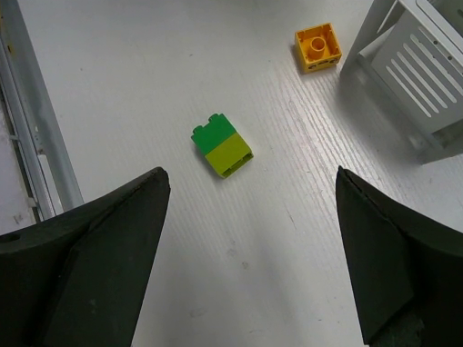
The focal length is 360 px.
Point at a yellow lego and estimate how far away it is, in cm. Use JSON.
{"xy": [316, 43], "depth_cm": 30.9}
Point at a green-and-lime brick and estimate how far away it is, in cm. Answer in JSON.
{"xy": [218, 141], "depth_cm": 27.9}
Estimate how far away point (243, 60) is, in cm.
32.5
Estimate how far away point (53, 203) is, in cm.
30.8
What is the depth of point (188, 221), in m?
0.297
